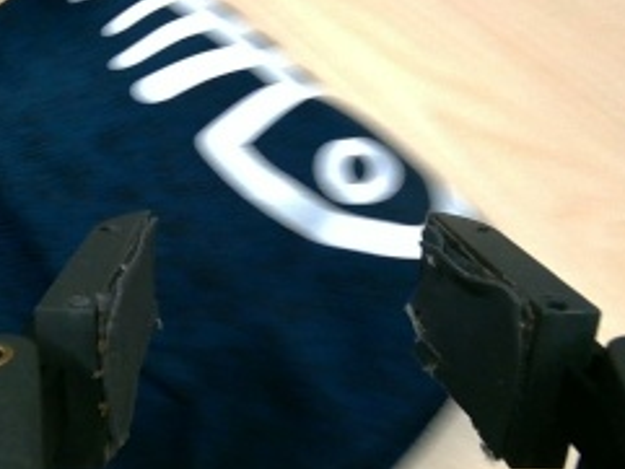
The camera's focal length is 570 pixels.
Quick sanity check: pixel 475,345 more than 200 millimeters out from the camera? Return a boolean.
false

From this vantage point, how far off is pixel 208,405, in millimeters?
161 millimeters

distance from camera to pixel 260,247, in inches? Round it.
7 inches

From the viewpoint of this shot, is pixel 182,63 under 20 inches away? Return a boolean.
true

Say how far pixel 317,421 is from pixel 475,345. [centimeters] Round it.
9 centimeters

